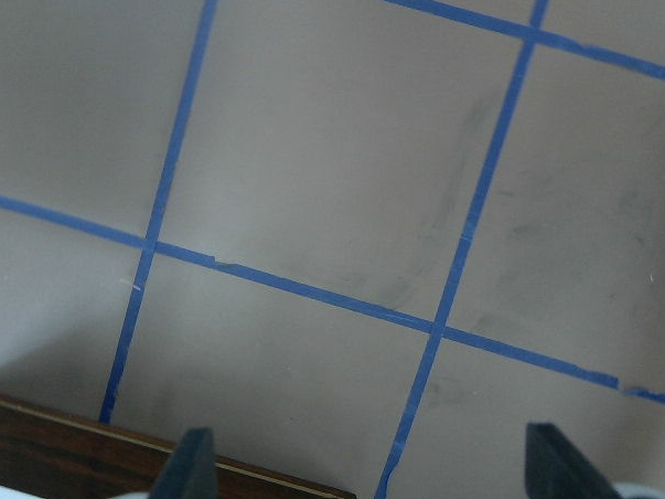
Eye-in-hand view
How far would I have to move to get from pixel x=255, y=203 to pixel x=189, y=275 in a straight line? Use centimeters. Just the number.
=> 8.1
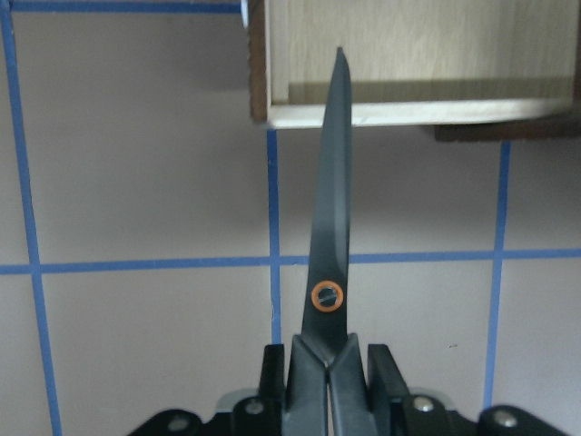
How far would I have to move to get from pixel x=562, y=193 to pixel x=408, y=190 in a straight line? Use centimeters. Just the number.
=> 16.6
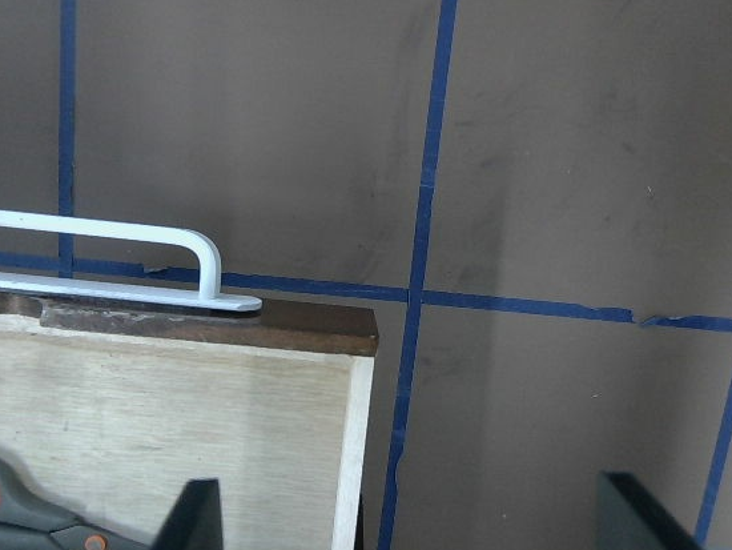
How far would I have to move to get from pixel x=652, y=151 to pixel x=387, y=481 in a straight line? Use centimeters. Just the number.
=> 30.1
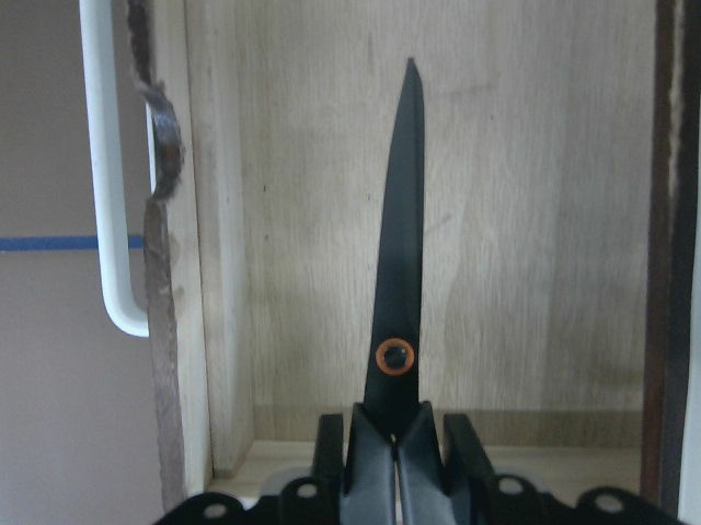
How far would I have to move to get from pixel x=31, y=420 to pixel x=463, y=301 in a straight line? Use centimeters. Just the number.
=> 34.6
